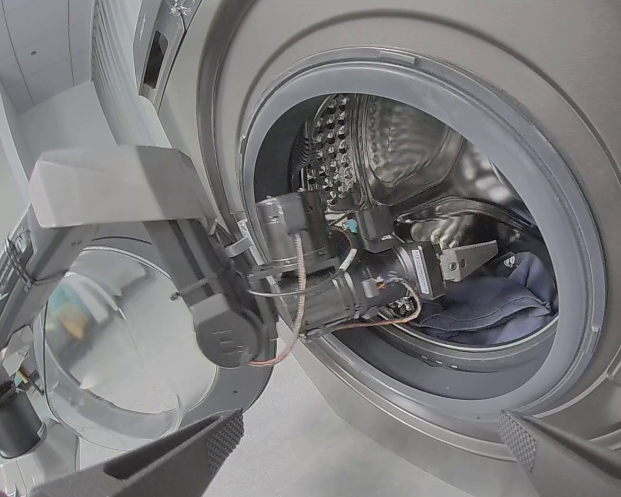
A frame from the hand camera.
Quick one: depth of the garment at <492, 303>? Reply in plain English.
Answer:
That's 28.9 cm.
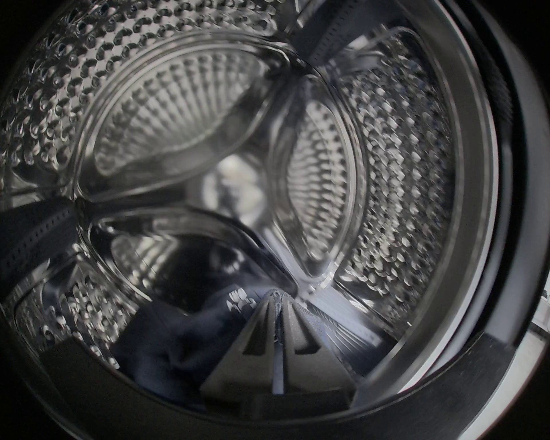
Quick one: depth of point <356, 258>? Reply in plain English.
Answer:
That's 27.4 cm.
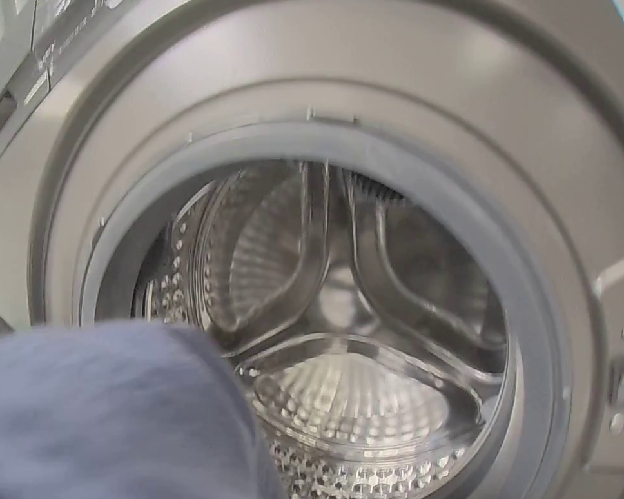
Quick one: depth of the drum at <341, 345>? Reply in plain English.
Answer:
That's 46.9 cm.
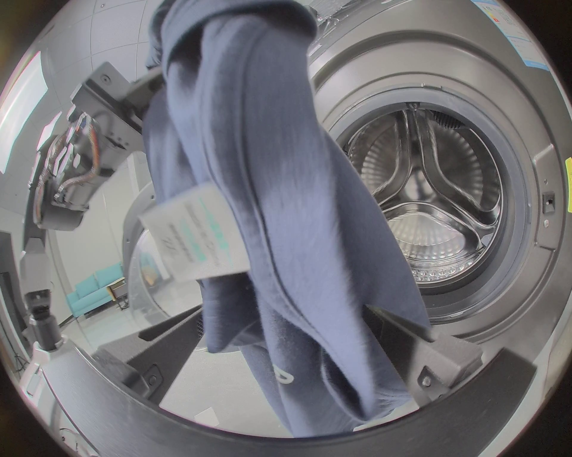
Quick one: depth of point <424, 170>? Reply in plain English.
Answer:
That's 30.2 cm.
